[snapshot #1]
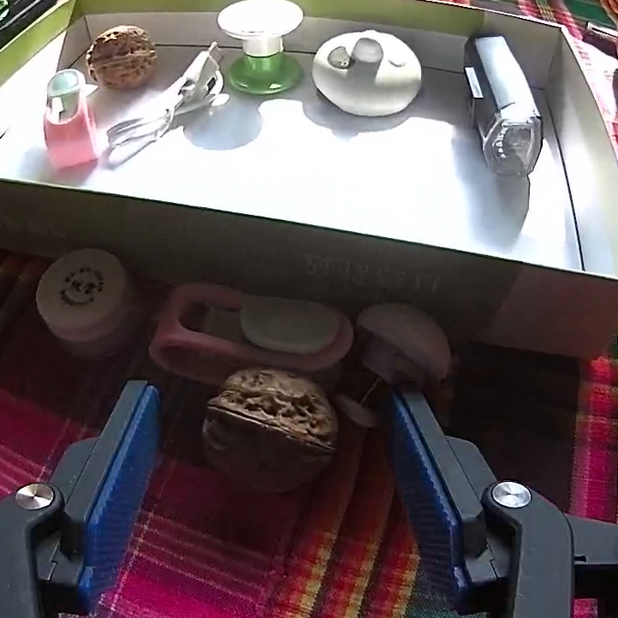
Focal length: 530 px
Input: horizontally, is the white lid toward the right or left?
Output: left
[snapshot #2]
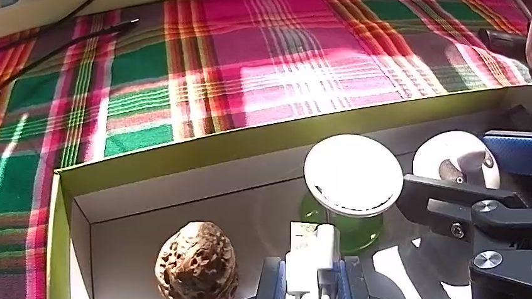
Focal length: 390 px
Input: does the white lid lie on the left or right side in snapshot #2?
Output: right
